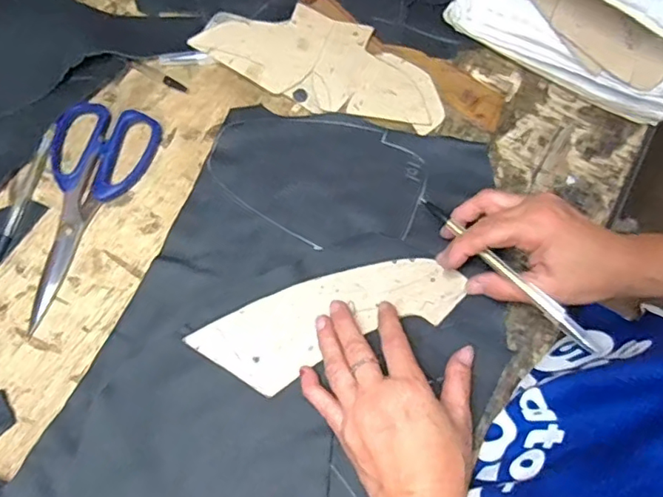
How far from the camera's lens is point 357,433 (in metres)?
0.35

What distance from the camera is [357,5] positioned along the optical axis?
19.65 inches

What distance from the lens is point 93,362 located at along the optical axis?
396 millimetres

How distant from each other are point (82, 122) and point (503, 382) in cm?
38.8

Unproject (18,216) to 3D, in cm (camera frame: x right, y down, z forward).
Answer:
(-24.3, -2.5, 43.6)

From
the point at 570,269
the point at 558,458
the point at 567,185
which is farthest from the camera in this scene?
the point at 567,185

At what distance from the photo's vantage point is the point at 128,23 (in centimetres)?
49.3

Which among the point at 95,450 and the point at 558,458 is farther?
the point at 95,450

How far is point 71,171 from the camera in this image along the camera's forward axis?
440mm

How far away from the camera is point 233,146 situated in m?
0.45

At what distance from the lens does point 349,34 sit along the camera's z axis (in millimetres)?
482

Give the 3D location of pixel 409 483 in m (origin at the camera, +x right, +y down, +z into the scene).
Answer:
(0.045, 0.137, 0.327)

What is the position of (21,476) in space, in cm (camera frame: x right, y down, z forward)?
(-20.1, 14.8, 36.4)

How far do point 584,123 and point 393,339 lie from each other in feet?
0.83

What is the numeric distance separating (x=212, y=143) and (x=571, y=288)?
0.952ft

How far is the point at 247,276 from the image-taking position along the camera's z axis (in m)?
0.41

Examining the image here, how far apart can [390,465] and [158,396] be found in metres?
0.16

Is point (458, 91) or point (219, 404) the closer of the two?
point (219, 404)

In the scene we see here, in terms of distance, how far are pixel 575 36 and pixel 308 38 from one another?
0.22 meters

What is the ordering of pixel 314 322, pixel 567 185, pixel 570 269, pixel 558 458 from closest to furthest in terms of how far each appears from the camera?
pixel 558 458
pixel 570 269
pixel 314 322
pixel 567 185

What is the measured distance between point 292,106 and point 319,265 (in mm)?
143

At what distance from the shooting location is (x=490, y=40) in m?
0.48

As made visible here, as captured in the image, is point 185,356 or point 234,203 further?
point 234,203
